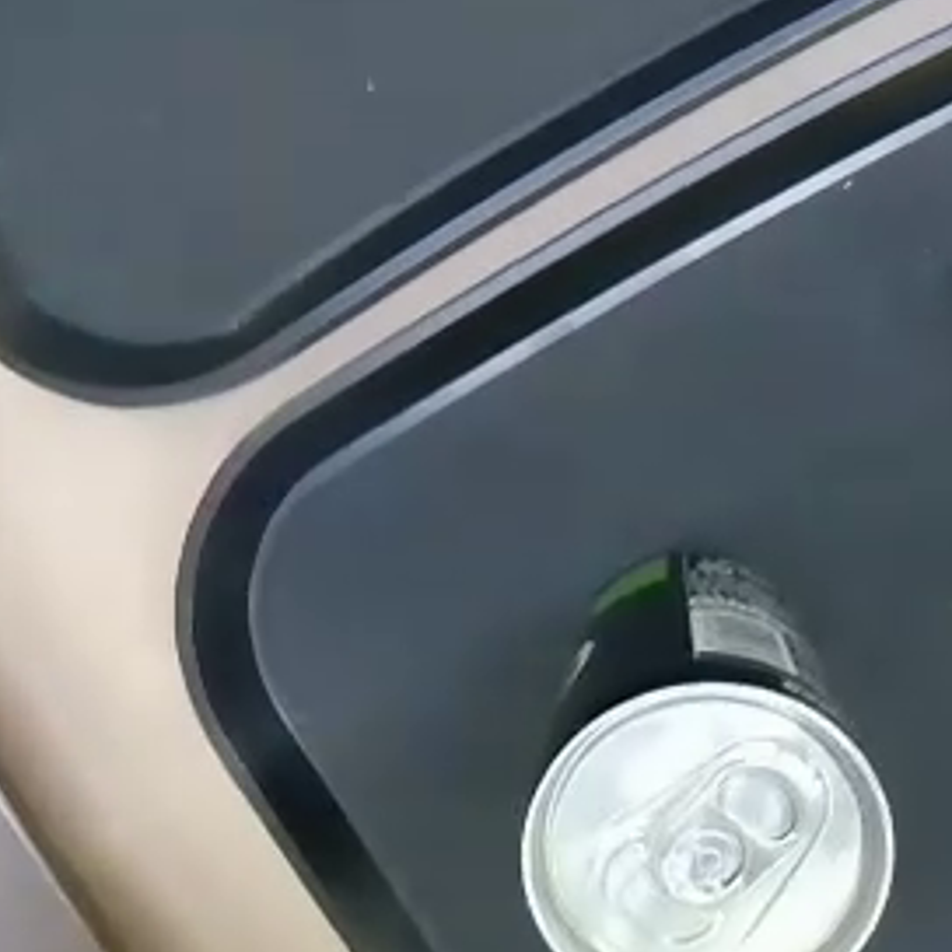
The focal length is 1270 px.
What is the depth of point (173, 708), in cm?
30.0
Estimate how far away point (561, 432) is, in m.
0.277
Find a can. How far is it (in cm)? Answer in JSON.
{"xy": [712, 827], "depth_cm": 17.8}
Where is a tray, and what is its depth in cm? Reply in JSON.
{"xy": [782, 369], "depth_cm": 27.2}
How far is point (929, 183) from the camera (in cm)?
26.0
